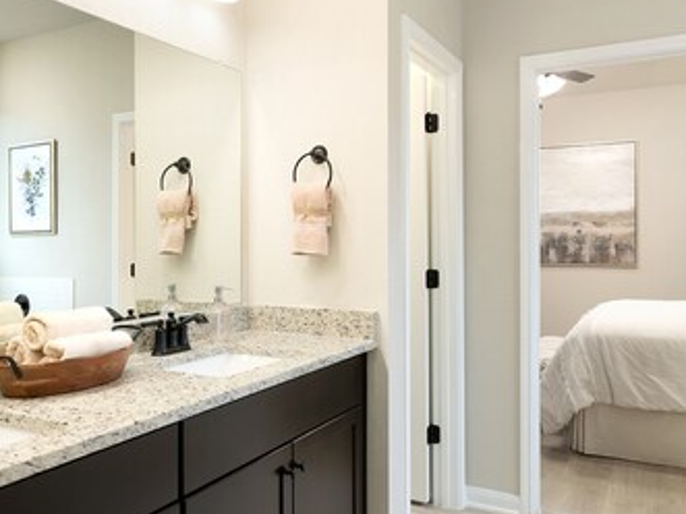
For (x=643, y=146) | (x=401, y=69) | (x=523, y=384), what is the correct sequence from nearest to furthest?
(x=401, y=69)
(x=523, y=384)
(x=643, y=146)

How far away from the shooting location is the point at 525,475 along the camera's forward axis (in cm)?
295

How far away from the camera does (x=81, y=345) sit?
156cm

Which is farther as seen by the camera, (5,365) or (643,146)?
(643,146)

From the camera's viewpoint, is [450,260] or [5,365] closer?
[5,365]

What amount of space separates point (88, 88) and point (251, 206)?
0.80 metres

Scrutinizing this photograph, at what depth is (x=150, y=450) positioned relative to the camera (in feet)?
4.56

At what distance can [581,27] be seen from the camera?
283 cm

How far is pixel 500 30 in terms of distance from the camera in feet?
9.79

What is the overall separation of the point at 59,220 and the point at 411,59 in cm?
158

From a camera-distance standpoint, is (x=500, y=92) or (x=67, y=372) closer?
(x=67, y=372)

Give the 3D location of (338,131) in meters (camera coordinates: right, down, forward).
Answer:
(-0.02, -0.47, 2.34)

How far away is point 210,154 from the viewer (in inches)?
95.8

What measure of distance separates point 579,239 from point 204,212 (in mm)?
4536

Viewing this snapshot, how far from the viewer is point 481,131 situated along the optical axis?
301 cm

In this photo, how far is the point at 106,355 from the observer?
162 centimetres

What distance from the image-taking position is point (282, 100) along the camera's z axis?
2.47 m

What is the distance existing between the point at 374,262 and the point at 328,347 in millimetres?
356

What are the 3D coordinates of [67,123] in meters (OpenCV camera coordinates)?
(-0.84, -0.41, 1.91)

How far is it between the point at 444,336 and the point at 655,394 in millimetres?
1337

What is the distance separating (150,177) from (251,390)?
933 mm

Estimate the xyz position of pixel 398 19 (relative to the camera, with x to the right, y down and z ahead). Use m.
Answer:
(0.21, -0.89, 2.35)

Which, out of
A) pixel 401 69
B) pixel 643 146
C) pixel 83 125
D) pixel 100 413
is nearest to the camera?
pixel 100 413
